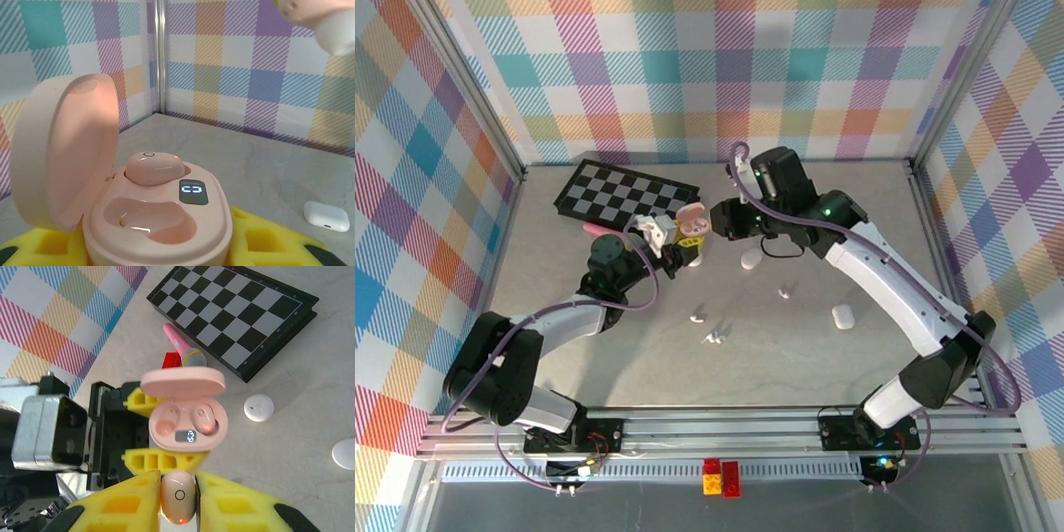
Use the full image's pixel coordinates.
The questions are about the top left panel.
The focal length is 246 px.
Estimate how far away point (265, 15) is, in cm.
62.3
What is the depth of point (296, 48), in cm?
61.2
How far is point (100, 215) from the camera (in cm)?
6.3
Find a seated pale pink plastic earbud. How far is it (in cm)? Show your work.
Pixel: (154, 167)
Opposite edges: (126, 169), (184, 169)
Size in pixels = 184 - 126 = 58 px
True size ≈ 2.0 cm
Distance = focal length * true size / size in pixels = 246 * 2.0 / 58 = 8.5 cm
